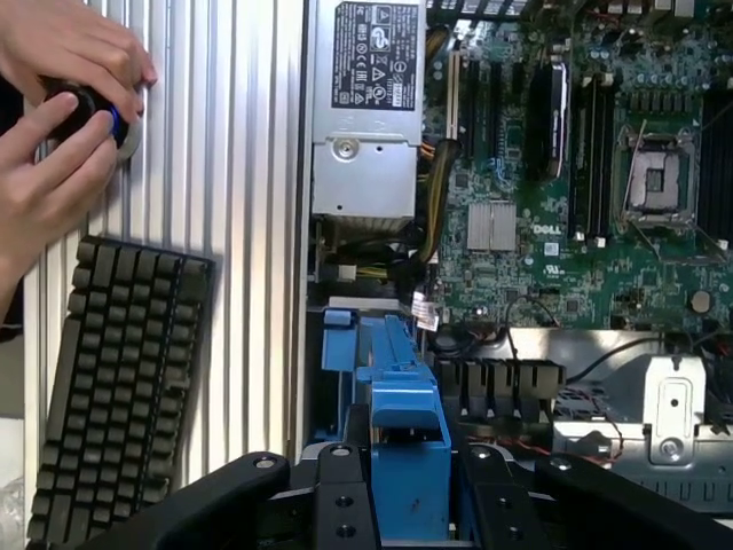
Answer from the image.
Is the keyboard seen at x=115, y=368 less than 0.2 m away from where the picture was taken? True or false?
false

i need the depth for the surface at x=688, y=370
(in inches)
It's 13.7 in away.

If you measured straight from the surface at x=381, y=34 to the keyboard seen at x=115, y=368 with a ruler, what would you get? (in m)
Roughly 0.361 m in a straight line.

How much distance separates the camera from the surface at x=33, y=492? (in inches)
Looks like 17.7 in.

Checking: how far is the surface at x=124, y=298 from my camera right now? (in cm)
Depth: 40.8 cm.

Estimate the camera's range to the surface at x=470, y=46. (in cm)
It's 41.9 cm away.

